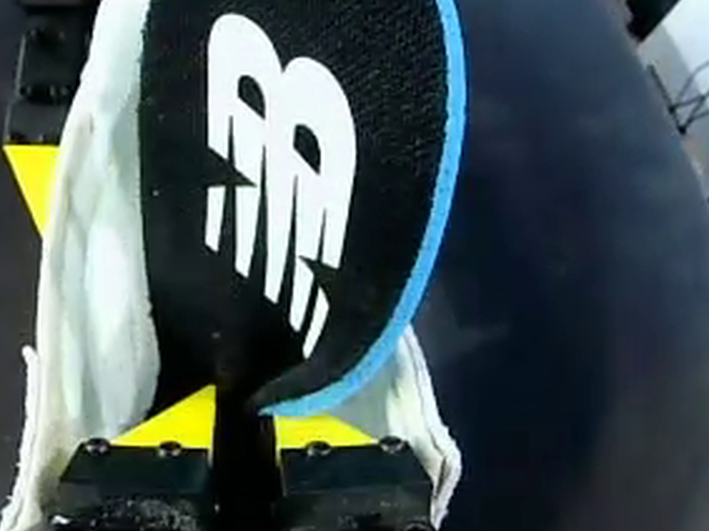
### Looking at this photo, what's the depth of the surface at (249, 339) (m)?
Maybe 0.103 m.

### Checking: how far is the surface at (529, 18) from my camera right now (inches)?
Estimated at 12.8 in.

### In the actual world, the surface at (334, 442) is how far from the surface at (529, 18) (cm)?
Just about 32.7 cm.

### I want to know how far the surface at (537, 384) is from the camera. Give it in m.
0.235 m.

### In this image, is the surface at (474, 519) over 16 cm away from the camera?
Yes

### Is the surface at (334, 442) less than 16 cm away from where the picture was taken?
Yes

